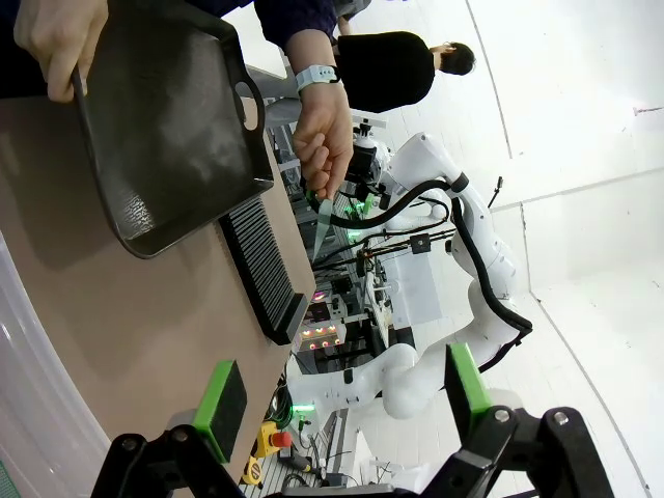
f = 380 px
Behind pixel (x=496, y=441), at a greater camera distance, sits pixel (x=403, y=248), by 247.3 cm.
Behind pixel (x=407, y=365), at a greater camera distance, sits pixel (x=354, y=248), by 165.3 cm.
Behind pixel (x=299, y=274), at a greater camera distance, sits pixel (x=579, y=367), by 188.0 cm.
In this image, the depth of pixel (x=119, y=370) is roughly 35.5 cm.
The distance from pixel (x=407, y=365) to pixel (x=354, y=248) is 169.0 cm.
